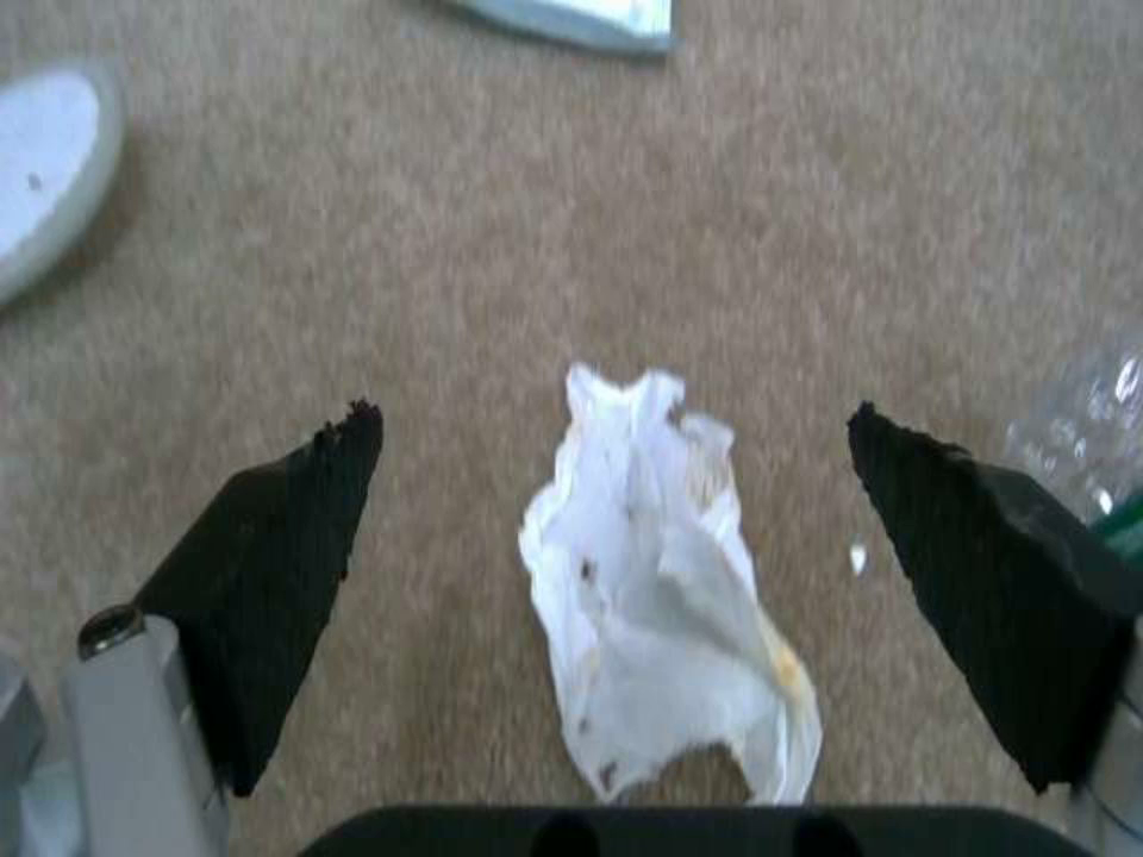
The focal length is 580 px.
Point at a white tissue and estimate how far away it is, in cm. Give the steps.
Location: (668, 656)
Opposite edges: (540, 617), (752, 568)
Size in the image = sqrt((752 - 540)**2 + (617 - 568)**2) = 218 px
Actual size ~ 6.5 cm
Distance = focal length * actual size / size in the image = 580 * 6.5 / 218 = 17.3 cm
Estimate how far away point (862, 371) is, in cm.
22.2
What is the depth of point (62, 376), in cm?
20.5
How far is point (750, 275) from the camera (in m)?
0.24
